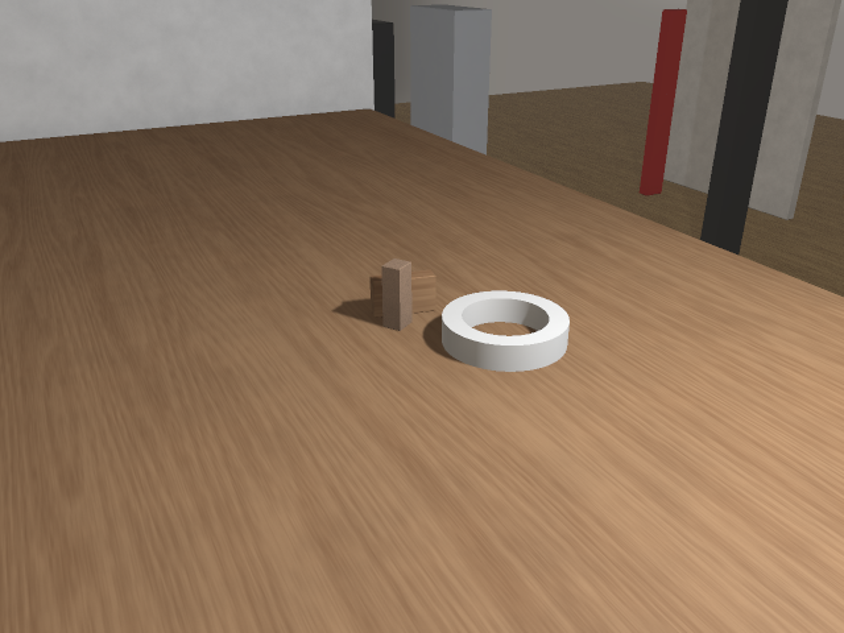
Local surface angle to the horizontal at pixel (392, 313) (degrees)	90°
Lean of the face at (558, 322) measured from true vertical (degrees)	90°
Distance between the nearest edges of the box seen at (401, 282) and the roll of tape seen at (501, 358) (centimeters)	3 cm
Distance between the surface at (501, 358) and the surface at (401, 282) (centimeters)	12 cm
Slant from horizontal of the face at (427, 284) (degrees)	89°
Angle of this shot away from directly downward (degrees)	64°
